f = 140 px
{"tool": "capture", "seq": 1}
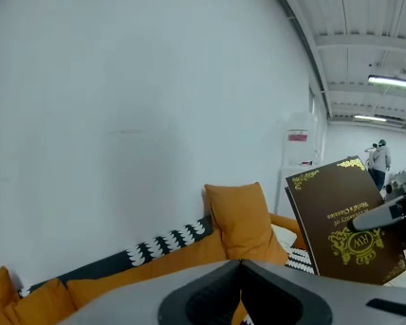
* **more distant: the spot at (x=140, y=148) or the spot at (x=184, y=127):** the spot at (x=184, y=127)
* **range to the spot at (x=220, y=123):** 0.692 m
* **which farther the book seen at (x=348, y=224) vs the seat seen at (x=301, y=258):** the seat
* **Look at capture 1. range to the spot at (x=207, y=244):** 0.484 m
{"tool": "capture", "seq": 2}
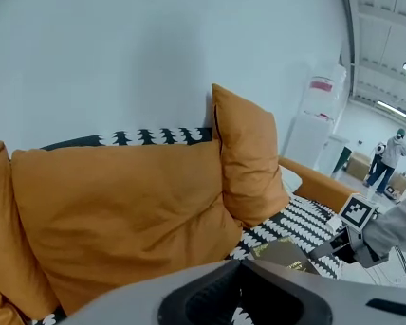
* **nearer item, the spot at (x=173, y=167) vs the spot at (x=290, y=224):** the spot at (x=173, y=167)
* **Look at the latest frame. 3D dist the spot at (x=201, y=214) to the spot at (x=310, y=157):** 1.079 m
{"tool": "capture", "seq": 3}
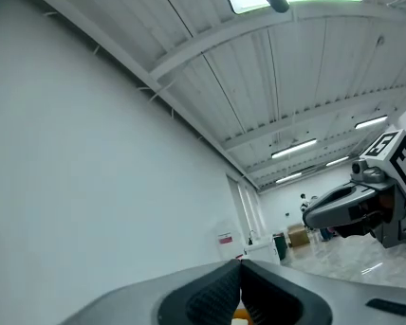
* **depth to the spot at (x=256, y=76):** 1.727 m
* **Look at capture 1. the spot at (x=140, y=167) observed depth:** 0.464 m
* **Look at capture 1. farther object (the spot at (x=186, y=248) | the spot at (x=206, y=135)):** the spot at (x=206, y=135)
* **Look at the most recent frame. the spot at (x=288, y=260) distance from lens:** 2.553 m
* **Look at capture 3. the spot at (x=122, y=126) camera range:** 1.107 m
